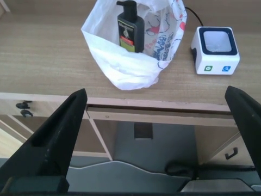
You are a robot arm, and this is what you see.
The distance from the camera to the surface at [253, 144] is 9.3 cm.
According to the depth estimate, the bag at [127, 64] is 38.3 cm from the camera.
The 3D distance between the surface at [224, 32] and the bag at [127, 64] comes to 26.8 cm.
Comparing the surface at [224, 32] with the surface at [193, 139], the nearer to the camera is the surface at [224, 32].
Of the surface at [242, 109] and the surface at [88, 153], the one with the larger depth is the surface at [88, 153].
